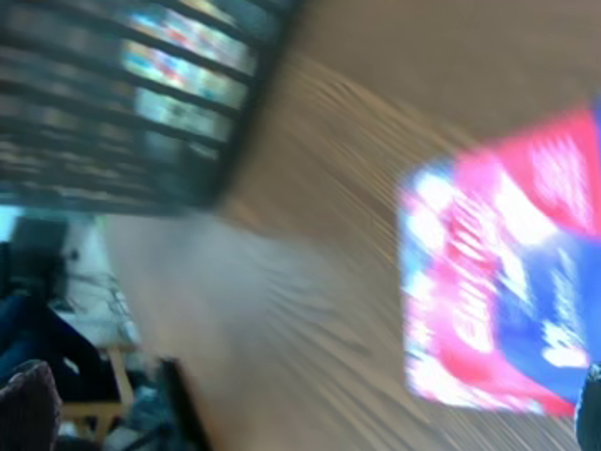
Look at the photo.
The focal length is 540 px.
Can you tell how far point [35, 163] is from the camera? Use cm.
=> 47.8 cm
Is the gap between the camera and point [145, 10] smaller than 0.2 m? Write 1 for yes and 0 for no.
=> 0
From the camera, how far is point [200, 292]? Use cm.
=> 59.5 cm
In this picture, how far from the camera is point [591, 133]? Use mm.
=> 227 mm
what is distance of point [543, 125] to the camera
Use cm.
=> 30.9 cm
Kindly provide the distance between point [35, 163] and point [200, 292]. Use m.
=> 0.213 m
